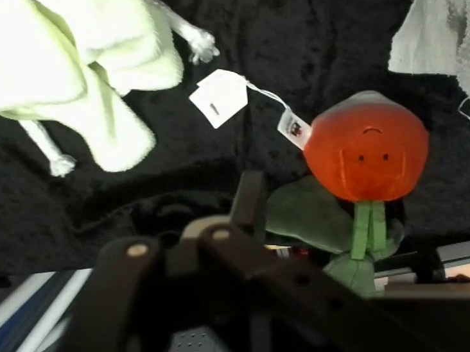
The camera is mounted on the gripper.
Toward which side of the frame must the off-white cloth at (46, 32) be moved to get to the red-orange toy? Say left or right.
Right.

The off-white cloth at (46, 32) doesn't move. Which direction in the frame, up or down, does the red-orange toy have to travel to reach it?
Up.

Is the red-orange toy more than 20 cm wide?
Nope.

